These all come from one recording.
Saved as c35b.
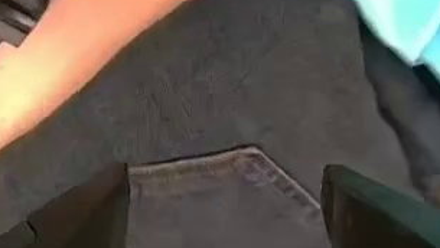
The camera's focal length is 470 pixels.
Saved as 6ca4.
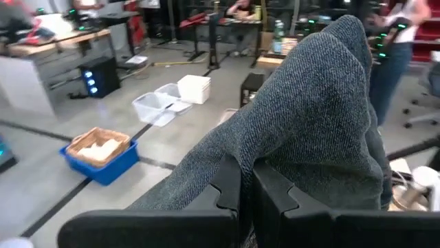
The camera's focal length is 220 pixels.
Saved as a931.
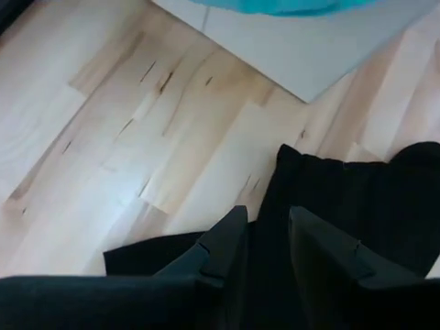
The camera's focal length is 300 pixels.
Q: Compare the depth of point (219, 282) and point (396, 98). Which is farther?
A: point (396, 98)
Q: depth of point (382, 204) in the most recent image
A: approximately 31.3 cm
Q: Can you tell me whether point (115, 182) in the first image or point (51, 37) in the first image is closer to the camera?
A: point (115, 182) in the first image
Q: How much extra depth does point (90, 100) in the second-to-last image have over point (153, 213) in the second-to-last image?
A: approximately 363.9 cm
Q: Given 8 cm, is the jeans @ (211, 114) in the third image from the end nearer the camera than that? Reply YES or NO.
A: NO
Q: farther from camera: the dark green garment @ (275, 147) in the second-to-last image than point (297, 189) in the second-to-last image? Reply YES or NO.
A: YES
